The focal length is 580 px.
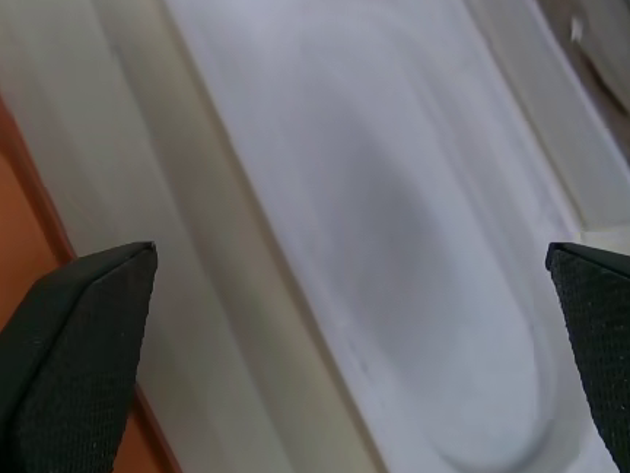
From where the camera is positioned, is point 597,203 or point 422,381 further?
point 597,203

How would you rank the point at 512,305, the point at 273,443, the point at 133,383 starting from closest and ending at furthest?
the point at 133,383
the point at 273,443
the point at 512,305

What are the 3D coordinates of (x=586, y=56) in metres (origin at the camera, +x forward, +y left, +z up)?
(0.226, -0.108, 0.072)

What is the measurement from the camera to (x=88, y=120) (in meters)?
0.133

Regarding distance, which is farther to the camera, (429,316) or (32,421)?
(429,316)

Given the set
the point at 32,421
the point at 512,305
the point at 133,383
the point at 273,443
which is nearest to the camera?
the point at 32,421

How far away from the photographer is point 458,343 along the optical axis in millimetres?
164

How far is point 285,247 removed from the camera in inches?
5.81

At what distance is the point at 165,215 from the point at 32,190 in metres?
0.030

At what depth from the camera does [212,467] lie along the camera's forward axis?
125 mm

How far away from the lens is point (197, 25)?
15.3 cm

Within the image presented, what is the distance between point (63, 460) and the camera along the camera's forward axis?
0.211 feet

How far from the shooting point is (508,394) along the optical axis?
16.8cm

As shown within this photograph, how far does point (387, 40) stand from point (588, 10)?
111 millimetres

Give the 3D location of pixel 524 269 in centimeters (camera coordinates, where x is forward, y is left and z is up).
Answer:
(18.3, -6.6, -1.0)

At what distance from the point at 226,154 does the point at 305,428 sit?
2.78 inches

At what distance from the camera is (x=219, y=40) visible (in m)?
0.155

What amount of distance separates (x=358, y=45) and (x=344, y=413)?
10.8cm

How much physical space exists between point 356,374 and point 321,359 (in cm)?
1.0

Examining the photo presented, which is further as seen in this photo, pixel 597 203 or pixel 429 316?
pixel 597 203

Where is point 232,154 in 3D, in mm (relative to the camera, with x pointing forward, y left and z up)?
(148, 21, 21)

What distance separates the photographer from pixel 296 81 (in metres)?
0.163

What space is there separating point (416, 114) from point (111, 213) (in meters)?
0.098
